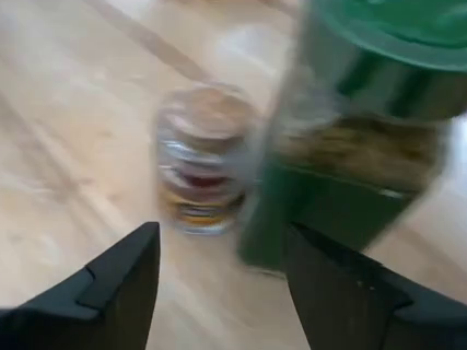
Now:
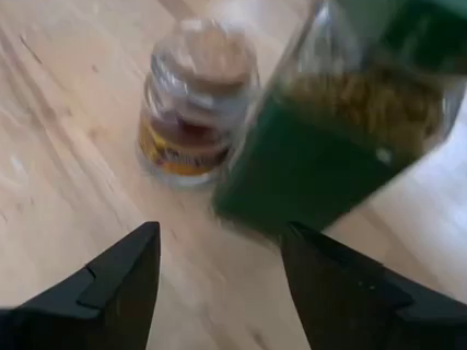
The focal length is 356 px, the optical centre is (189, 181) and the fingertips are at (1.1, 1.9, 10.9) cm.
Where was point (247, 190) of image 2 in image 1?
[263, 236]
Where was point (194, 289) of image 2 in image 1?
[232, 338]
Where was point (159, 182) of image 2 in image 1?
[181, 235]
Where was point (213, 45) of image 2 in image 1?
[208, 103]
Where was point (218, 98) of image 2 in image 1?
[220, 152]
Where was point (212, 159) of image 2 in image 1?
[225, 208]
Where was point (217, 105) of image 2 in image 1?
[220, 158]
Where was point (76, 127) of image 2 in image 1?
[98, 194]
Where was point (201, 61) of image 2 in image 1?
[198, 122]
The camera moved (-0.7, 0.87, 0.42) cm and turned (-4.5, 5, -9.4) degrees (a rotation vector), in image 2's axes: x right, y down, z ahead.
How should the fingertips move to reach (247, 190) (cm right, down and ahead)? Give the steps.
In image 1: (263, 236)
Lens distortion: small
With the camera's turn undone = (263, 236) rotated by (4.5, -5, 9.4) degrees = (223, 216)
Disparity in y = 216 - 190 = 26 px
Pixels from centre = 216 - 181 = 35 px
Depth = (focal length · move down - pixels from centre · move ahead) / disparity = (356 · 0.87 - 35 · 0.42) / 26 = (309.72 - 14.7) / 26 = 295.02 / 26 = 11.3 cm
Right of the camera = (x - centre x) · depth / focal length = (247 - 189) · 11.3 / 356 = 1.8 cm
Down from the camera = (y - centre y) · depth / focal length = (190 - 181) · 11.3 / 356 = 0.3 cm
From the fingertips = (right, down, depth) - fingertips = (1.8, 0.3, 11.3) - (1.1, 1.9, 10.9) = (0.7, -1.6, 0.4) cm
Would closing now pinch that exact spot? maybe
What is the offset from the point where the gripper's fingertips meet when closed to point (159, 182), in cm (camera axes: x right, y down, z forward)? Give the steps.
In image 1: (181, 235)
Lens distortion: small
With the camera's turn undone = (181, 235) rotated by (4.5, -5, 9.4) degrees = (144, 202)
Disparity in y = 202 - 182 = 20 px
Pixels from centre = 202 - 181 = 21 px
Depth = (focal length · move down - pixels from centre · move ahead) / disparity = (356 · 0.87 - 21 · 0.42) / 20 = (309.72 - 8.82) / 20 = 300.9 / 20 = 15.0 cm
Right of the camera = (x - centre x) · depth / focal length = (159 - 189) · 15.0 / 356 = -1.3 cm
Down from the camera = (y - centre y) · depth / focal length = (182 - 181) · 15.0 / 356 = 0.0 cm
From the fingertips = (right, down, depth) - fingertips = (-1.3, 0.0, 15.0) - (1.1, 1.9, 10.9) = (-2.4, -1.9, 4.1) cm
Would closing now pinch that exact spot? no
